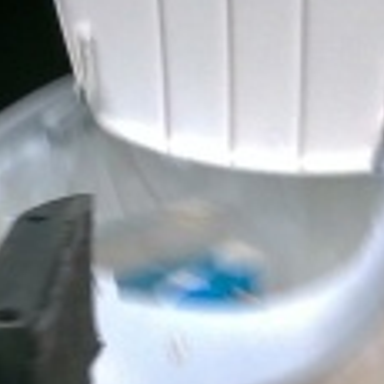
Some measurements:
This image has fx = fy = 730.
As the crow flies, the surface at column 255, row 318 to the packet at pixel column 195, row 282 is five inches.
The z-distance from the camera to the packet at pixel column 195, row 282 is thirteen inches.
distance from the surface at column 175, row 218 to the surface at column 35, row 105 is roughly three inches
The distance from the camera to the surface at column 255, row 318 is eight inches.
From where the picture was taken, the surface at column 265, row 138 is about twelve inches away.
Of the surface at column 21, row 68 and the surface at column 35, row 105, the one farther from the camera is the surface at column 21, row 68.
